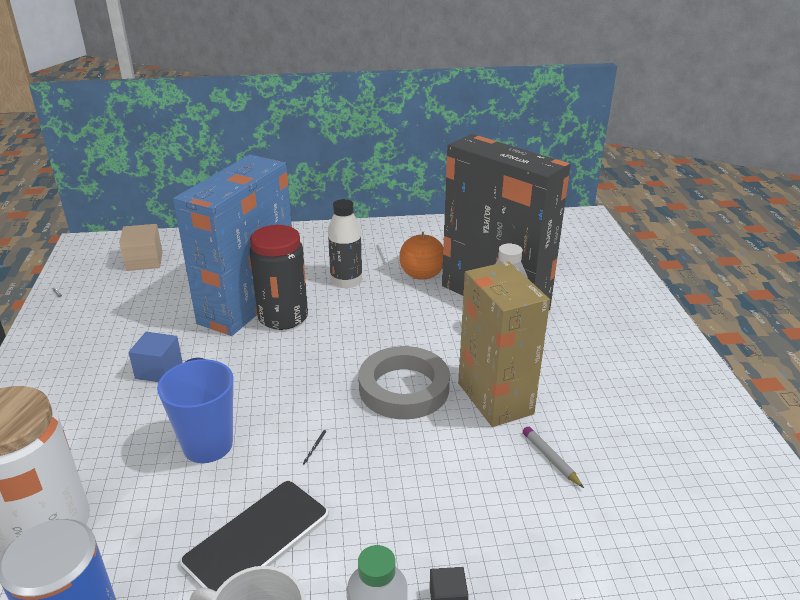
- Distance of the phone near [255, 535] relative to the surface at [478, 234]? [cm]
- 51.3 cm.
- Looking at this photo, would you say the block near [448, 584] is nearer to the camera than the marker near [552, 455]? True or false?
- True.
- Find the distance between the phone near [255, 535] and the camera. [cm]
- 73.7 cm.
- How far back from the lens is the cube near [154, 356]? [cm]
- 92.0 cm.
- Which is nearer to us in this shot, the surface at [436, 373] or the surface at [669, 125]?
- The surface at [436, 373].
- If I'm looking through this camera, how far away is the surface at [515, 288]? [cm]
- 82.0 cm.
